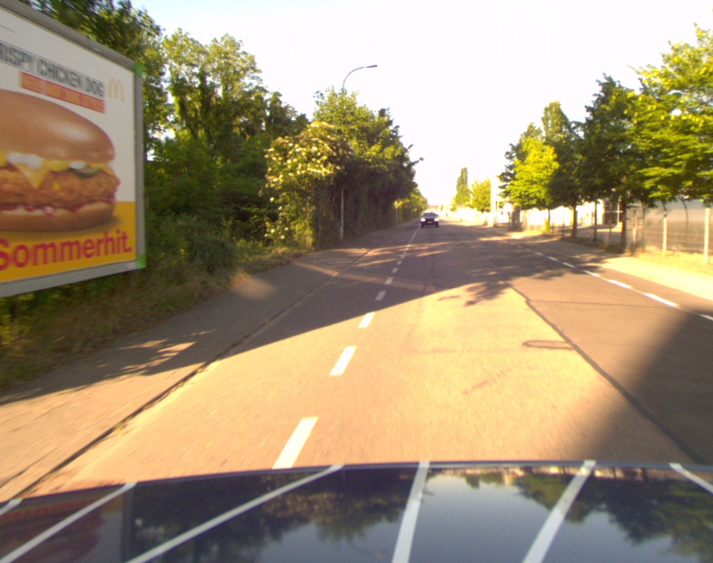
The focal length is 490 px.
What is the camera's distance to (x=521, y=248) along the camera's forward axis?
21473mm

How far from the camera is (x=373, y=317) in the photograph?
814cm

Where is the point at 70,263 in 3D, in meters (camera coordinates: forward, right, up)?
(6.07, -3.14, 0.25)

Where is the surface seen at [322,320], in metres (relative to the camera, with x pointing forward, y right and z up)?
(8.12, -0.45, -0.60)

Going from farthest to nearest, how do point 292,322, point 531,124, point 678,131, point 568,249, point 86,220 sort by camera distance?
1. point 531,124
2. point 568,249
3. point 678,131
4. point 292,322
5. point 86,220

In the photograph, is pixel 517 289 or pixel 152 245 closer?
pixel 152 245

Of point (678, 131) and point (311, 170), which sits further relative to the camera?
point (311, 170)

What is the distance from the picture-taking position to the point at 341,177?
68.6 feet

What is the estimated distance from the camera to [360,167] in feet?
70.2

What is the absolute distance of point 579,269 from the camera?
14.0 metres

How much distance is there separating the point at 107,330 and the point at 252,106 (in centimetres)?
6240

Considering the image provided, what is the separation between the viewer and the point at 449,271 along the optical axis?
13.2 meters

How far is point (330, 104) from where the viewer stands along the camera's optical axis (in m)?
21.9

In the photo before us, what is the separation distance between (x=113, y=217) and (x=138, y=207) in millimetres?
512

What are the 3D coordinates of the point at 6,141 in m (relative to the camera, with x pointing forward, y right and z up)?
(5.07, -3.27, 1.37)

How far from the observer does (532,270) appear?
13320 millimetres

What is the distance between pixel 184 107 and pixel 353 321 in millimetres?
63352

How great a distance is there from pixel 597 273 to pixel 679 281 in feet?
6.75

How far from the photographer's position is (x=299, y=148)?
17615 mm

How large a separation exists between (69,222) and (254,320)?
311 cm

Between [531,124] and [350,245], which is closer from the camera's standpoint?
[350,245]

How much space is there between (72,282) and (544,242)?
23.8 metres

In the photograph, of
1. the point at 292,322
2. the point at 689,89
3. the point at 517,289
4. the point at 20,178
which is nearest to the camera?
the point at 20,178
